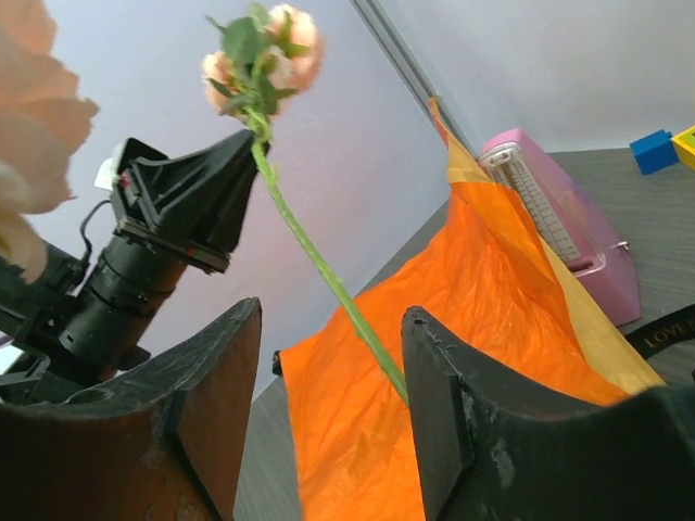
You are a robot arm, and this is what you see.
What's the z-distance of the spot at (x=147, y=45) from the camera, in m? 0.694m.
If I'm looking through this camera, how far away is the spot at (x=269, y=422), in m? 0.690m.
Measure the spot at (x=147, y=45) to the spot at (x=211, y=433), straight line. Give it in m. 0.751m.
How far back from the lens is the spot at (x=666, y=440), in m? 0.036m.
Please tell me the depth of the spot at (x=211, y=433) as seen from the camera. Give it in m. 0.092m.
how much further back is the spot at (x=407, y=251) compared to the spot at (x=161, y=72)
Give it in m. 0.120m.
